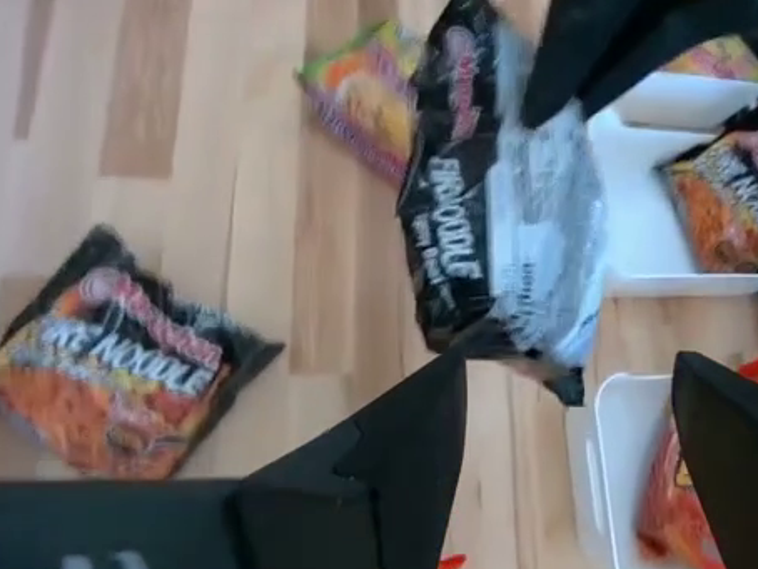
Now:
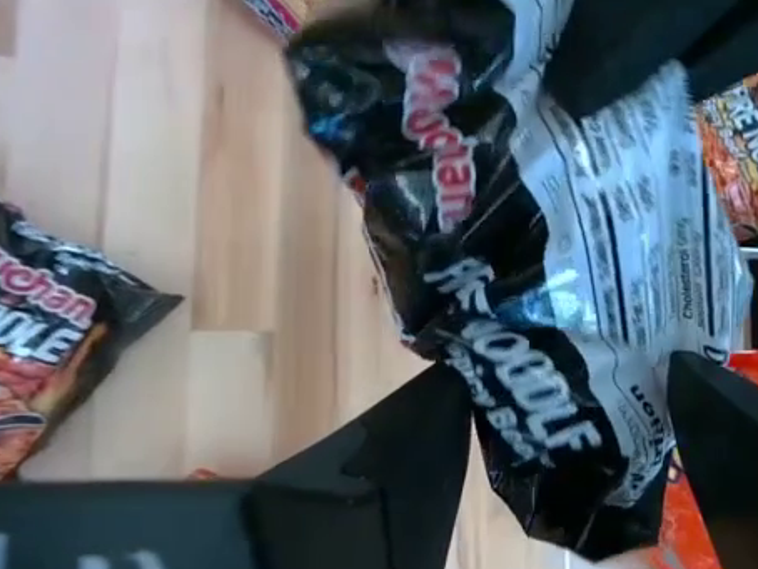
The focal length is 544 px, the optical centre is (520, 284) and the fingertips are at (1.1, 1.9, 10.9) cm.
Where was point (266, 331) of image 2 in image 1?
[346, 374]
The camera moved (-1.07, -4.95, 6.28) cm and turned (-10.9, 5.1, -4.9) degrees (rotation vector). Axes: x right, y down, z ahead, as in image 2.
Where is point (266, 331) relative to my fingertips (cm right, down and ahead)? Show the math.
Match in image 1: (346, 374)
Lens distortion: small
With the camera's turn undone = (346, 374) rotated by (10.9, -5.1, 4.9) degrees = (290, 253)
Parallax in y = 253 − 331 = -78 px
Pixels from centre = 253 − 284 = -31 px
Depth = (focal length × move down − pixels from centre × move ahead) ÷ parallax = (544 × (-4.95) − (-31) × 6.28) ÷ (-78) = (-2692.8 − (-194.68)) ÷ (-78) = -2498.12 ÷ (-78) = 32.0 cm
Right of the camera ≈ -15.2 cm
Down from the camera ≈ 2.8 cm
From the fingertips = (right, down, depth) − fingertips = (-15.2, 2.8, 32.0) − (1.1, 1.9, 10.9) = (-16.3, 0.9, 21.1) cm
Would closing now pinch that exact spot? no
